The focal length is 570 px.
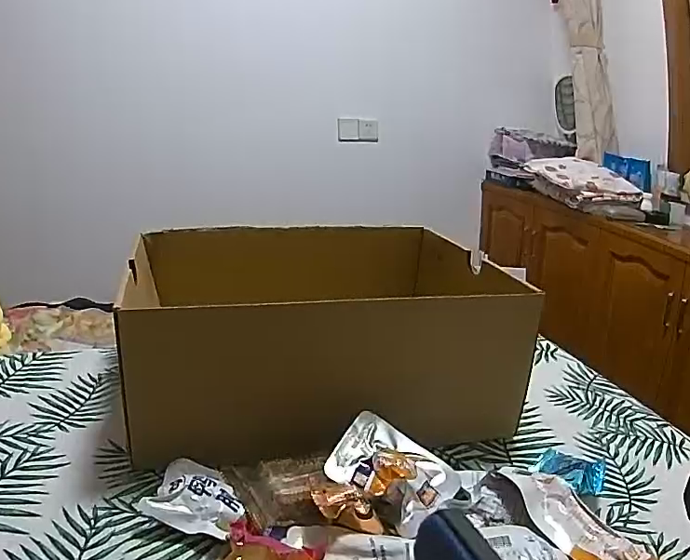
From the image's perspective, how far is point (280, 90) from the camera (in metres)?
2.124

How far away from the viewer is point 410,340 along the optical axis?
38.7 cm

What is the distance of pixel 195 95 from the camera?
2023 mm

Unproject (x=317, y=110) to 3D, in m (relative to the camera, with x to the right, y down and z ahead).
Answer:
(-0.084, -0.665, 2.192)

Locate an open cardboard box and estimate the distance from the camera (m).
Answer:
(325, 373), 0.377 m

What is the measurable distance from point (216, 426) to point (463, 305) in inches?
7.40

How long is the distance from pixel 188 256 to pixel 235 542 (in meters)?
0.340

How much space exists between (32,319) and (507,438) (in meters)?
1.192

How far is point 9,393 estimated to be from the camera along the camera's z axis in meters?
0.455

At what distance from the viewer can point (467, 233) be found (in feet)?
8.396

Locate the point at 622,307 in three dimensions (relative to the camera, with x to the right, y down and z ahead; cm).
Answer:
(91.3, 5.9, 170.5)

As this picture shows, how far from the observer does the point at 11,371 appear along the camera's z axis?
1.630ft

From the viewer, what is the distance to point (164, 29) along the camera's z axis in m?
1.913

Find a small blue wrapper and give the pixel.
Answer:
(572,473)

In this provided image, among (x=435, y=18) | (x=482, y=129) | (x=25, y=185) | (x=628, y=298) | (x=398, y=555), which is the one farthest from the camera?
(x=482, y=129)

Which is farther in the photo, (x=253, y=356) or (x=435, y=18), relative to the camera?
(x=435, y=18)

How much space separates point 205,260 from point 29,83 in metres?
1.730

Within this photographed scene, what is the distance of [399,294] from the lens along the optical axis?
2.080 ft

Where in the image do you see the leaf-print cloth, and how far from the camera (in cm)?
(17, 503), 31.0 cm

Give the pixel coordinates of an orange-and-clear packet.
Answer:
(617, 553)

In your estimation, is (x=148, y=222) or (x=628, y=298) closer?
(x=628, y=298)
